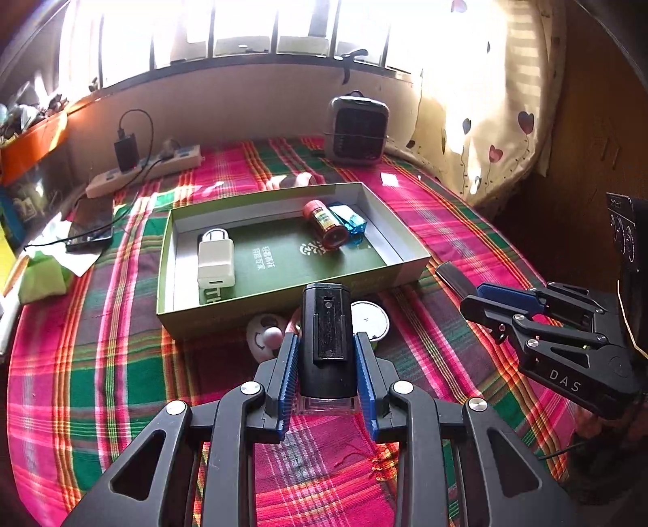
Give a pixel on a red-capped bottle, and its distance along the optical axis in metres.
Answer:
(324, 225), 0.247 metres

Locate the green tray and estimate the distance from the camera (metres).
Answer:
(166, 260), 0.198 metres

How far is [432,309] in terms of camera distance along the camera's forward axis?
0.746 ft

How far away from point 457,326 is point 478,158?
531mm

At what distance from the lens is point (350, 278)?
0.200m

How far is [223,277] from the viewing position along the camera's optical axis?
20.1 centimetres

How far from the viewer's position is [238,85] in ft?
1.349

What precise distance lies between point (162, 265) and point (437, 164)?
0.669 m

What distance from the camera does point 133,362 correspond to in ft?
0.502

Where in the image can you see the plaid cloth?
(101, 385)

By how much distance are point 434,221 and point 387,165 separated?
0.213m

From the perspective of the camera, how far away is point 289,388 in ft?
0.283

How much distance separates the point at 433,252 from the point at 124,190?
0.528 metres

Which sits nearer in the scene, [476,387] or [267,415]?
[267,415]

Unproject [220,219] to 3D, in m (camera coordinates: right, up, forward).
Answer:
(-0.120, 0.067, 0.271)

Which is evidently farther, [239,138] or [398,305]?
[239,138]

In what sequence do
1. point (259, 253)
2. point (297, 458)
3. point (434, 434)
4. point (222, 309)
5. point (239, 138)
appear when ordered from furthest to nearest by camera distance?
1. point (239, 138)
2. point (259, 253)
3. point (222, 309)
4. point (297, 458)
5. point (434, 434)

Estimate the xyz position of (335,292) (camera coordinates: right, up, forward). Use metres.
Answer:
(0.006, -0.009, 0.129)

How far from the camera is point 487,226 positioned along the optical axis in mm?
362

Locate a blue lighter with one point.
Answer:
(348,221)

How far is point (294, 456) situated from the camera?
130 mm

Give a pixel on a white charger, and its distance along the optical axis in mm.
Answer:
(216, 262), 204 mm
